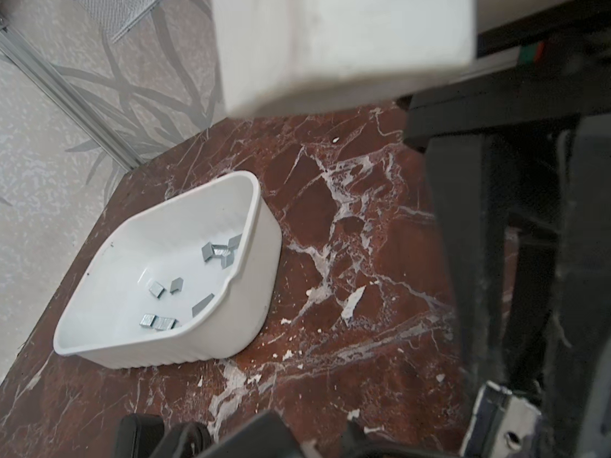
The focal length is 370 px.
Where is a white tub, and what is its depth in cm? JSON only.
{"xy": [153, 249], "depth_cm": 46.9}
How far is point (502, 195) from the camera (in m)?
0.096
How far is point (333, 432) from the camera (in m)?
0.226
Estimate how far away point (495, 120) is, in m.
0.091
